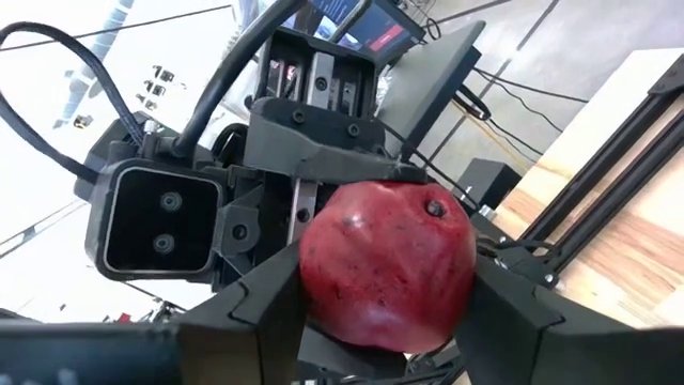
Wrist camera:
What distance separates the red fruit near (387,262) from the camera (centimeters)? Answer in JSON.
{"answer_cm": 7.7}

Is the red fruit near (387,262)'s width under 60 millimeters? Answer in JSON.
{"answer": true}

